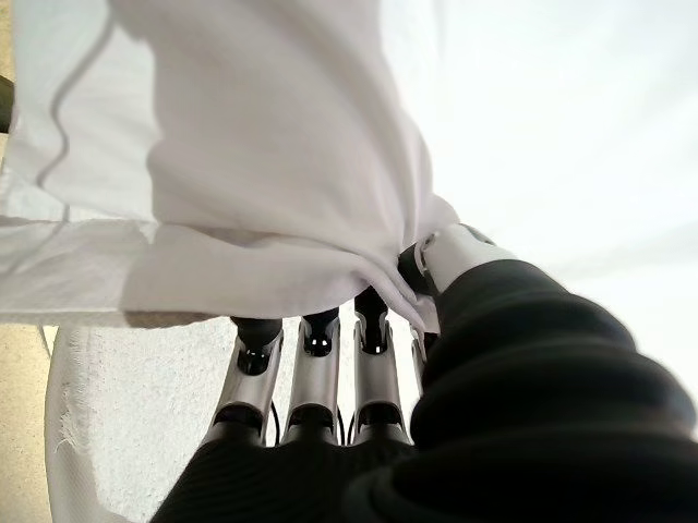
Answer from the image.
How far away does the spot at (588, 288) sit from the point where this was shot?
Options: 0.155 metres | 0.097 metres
0.155 metres
